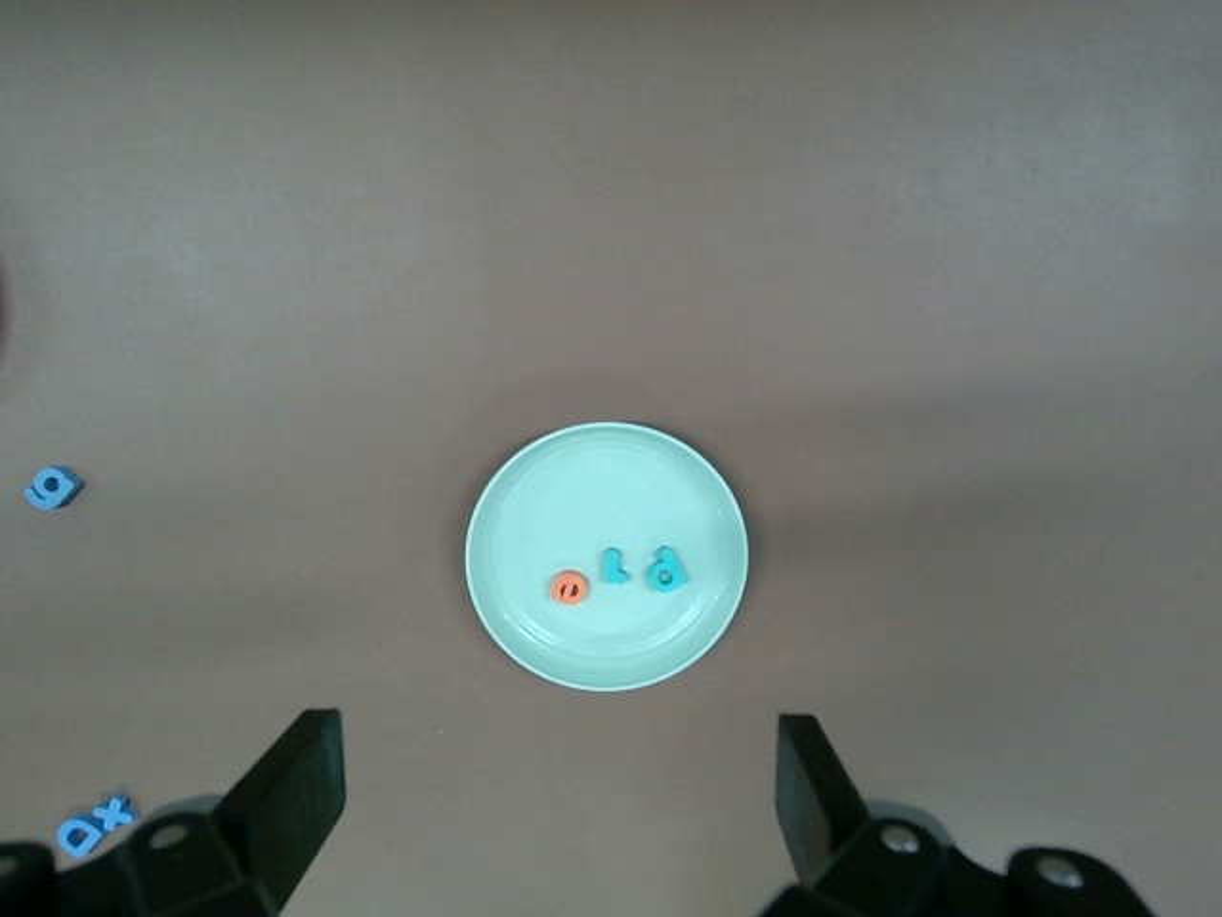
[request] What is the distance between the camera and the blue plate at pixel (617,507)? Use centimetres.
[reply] 53.2 cm
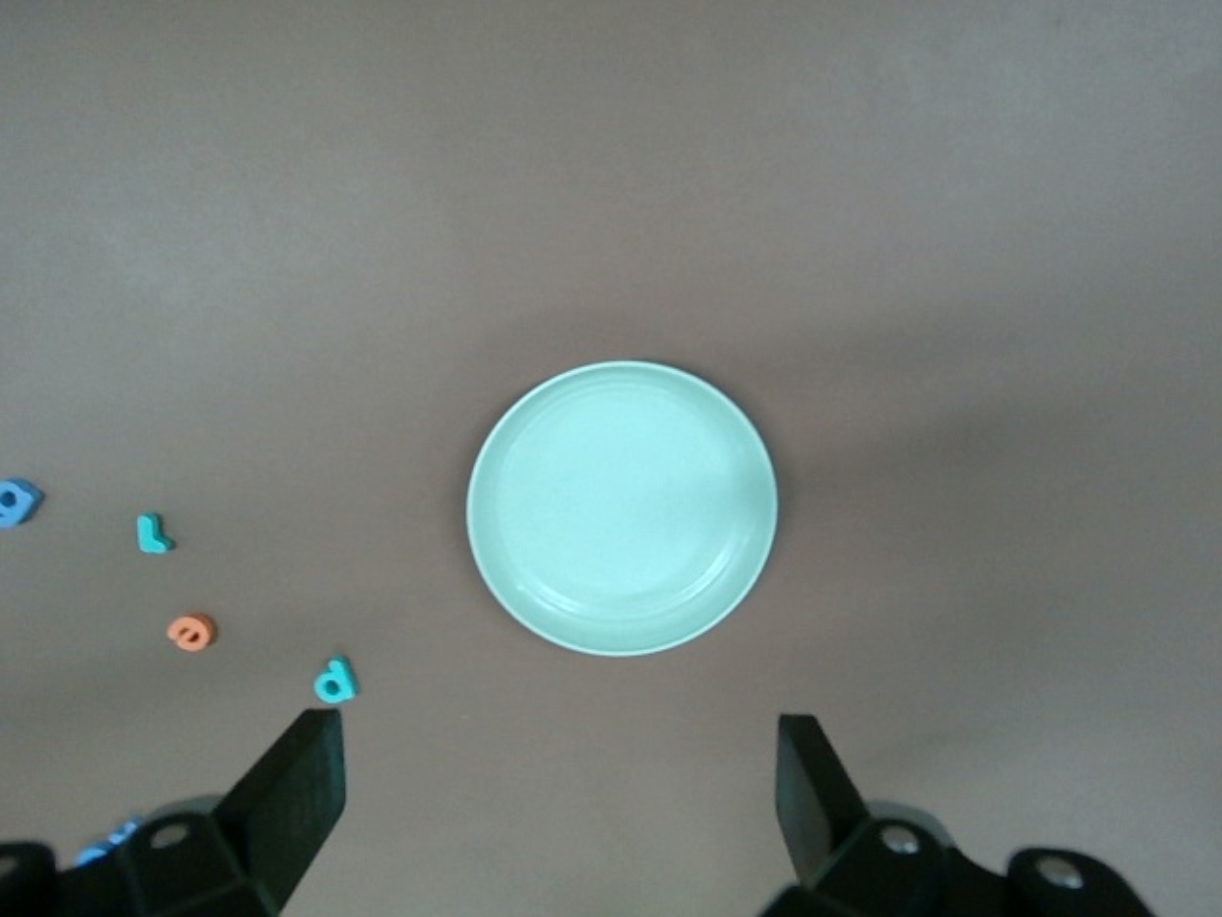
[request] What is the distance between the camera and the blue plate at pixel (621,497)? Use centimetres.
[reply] 49.2 cm
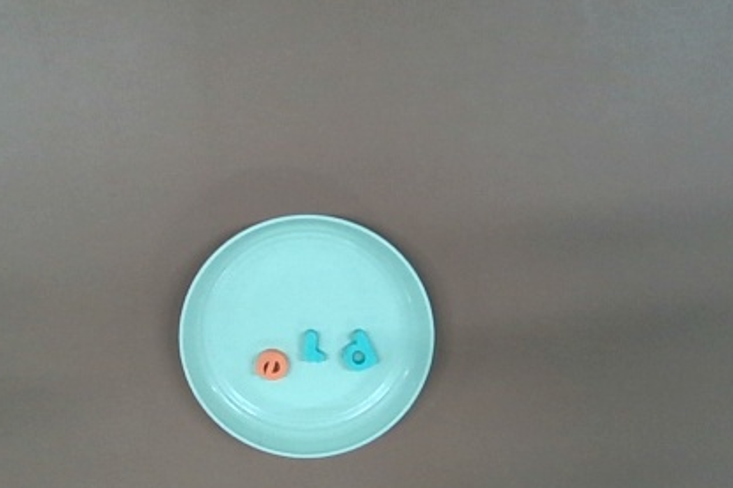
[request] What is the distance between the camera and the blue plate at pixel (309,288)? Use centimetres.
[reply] 54.1 cm
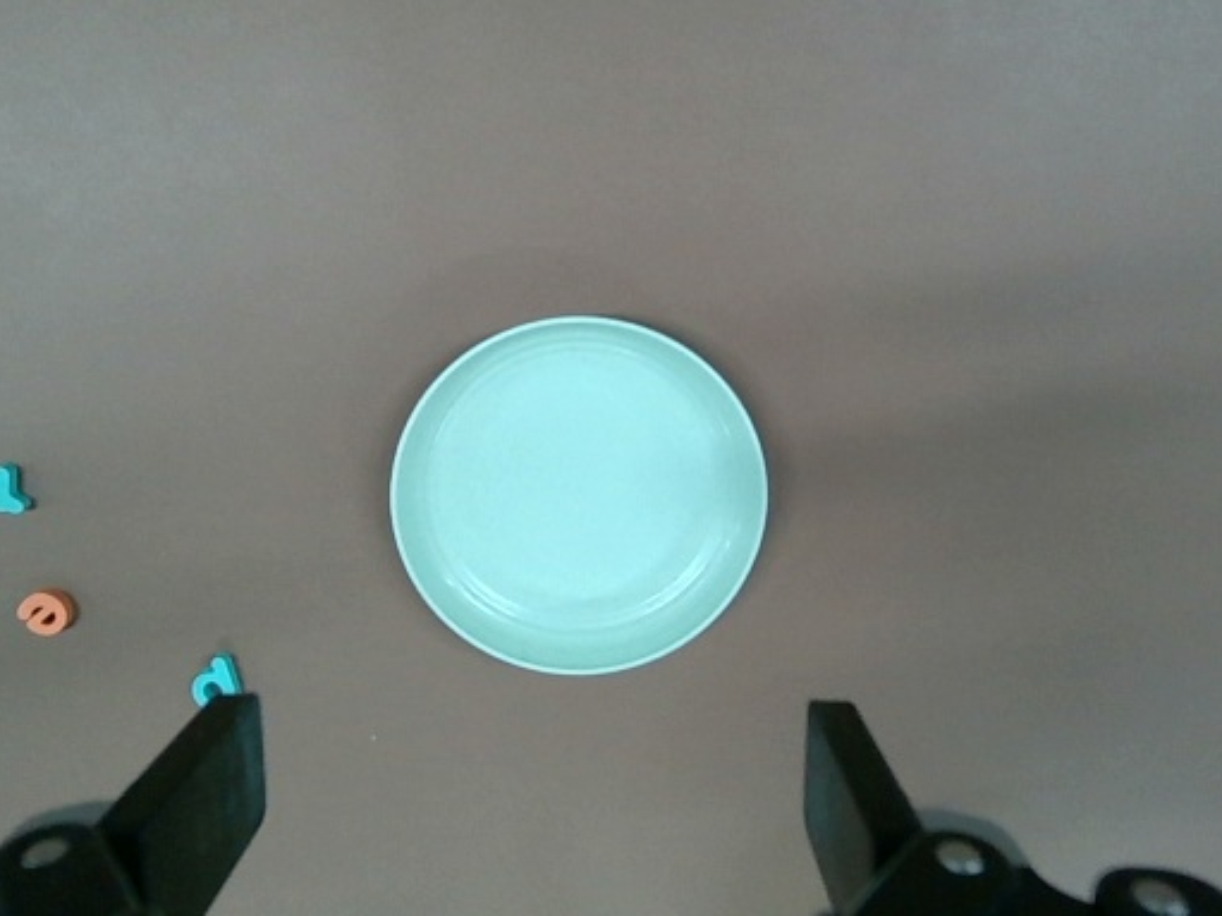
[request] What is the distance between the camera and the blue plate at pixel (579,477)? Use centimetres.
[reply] 50.6 cm
